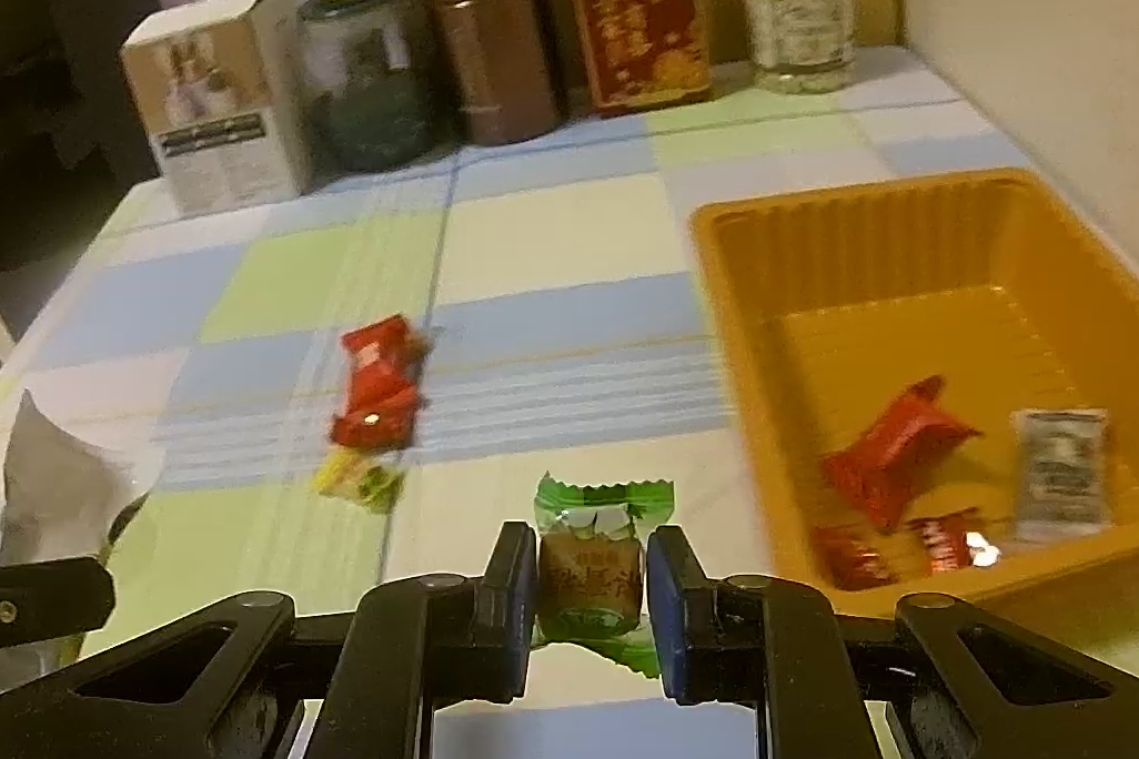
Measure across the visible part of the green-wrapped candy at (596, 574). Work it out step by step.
Actual span: about 3.0 cm
Edges: (589, 651), (606, 484)
Span in pixels = sqrt((606 - 589)^2 + (651 - 484)^2) = 168 px
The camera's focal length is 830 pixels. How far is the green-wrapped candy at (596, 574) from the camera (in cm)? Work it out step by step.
Distance from the camera = focal length * actual span / span in pixels = 830 * 3.0 / 168 = 14.8 cm
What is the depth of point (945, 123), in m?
0.641
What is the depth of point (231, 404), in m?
0.494
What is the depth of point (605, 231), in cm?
58.5
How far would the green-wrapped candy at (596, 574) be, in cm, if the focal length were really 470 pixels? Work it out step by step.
Distance from the camera = focal length * actual span / span in pixels = 470 * 3.0 / 168 = 8.4 cm
